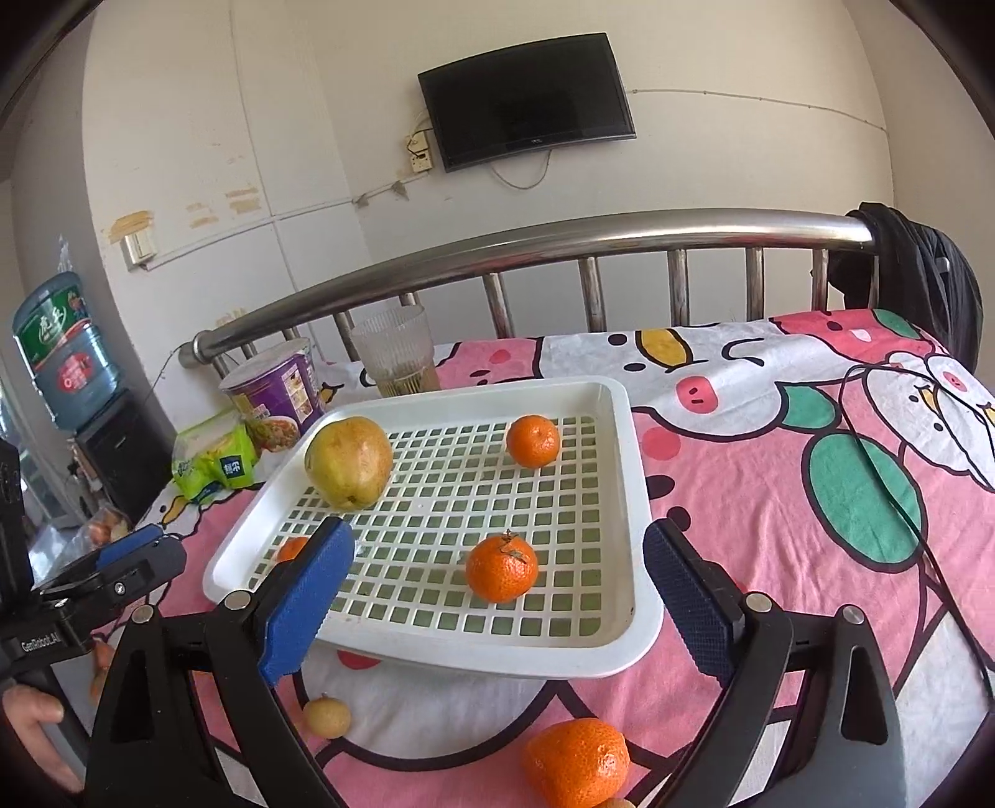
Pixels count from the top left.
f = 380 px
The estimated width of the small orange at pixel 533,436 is 0.038 meters.
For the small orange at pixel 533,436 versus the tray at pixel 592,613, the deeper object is the small orange.
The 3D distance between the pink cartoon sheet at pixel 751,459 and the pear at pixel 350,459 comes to 0.302 meters.
